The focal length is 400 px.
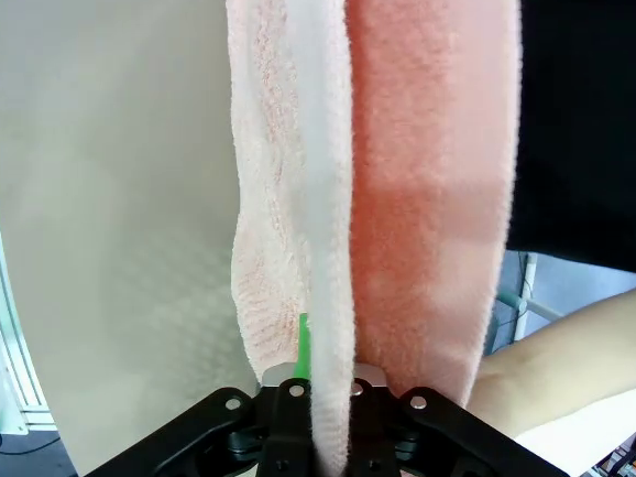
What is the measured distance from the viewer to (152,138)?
0.411 metres

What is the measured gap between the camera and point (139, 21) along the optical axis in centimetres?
37.4

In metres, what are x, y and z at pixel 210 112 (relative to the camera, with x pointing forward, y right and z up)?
(0.424, -0.121, 0.142)

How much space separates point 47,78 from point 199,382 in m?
0.427

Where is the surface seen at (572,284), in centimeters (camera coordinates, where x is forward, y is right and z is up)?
(202.0, 151.3, -27.2)

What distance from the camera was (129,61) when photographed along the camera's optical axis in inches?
15.05

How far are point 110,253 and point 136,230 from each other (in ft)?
0.143

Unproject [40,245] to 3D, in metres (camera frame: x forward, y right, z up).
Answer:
(0.392, -0.329, -0.008)

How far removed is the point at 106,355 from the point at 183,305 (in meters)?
0.127

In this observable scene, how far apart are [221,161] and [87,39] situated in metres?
0.221

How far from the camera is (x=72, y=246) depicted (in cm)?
40.6

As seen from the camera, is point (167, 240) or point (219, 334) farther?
point (219, 334)

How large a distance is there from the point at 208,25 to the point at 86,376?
1.523ft

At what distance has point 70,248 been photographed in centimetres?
40.6

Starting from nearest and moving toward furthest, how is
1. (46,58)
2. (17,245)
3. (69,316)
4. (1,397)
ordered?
1. (46,58)
2. (17,245)
3. (69,316)
4. (1,397)

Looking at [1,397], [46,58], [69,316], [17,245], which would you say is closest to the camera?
[46,58]

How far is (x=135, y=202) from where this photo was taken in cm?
42.0

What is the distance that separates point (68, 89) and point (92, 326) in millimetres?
286

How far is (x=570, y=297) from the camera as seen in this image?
2.032 meters

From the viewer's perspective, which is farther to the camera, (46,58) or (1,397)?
(1,397)

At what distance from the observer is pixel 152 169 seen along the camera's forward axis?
418mm

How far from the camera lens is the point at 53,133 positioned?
372mm

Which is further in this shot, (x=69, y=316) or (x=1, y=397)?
(x=1, y=397)
